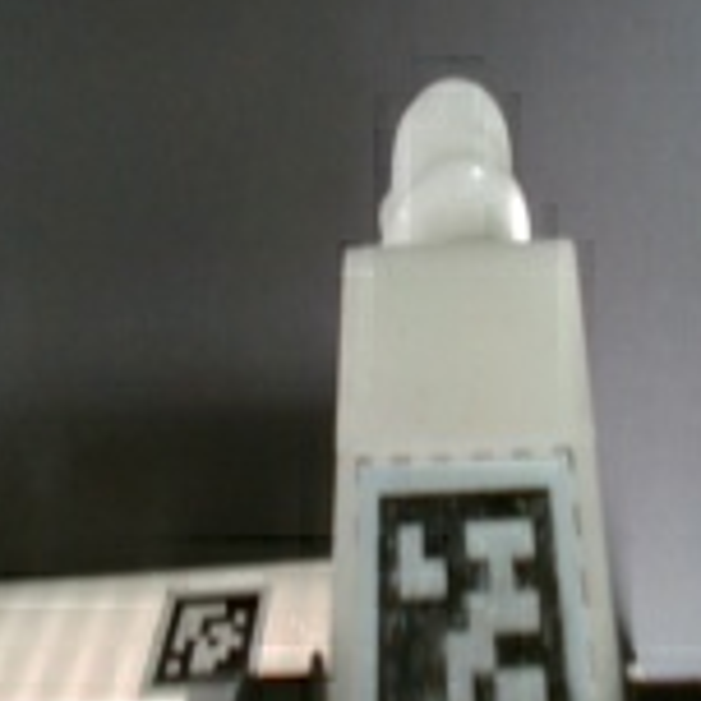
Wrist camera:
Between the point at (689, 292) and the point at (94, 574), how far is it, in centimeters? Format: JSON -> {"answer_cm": 14.6}
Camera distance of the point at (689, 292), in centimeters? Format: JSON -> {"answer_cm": 16.4}
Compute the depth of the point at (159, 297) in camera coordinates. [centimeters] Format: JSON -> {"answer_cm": 16.8}
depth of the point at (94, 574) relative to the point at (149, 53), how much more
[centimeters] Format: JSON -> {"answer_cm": 2.4}
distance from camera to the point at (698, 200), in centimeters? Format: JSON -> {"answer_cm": 16.0}
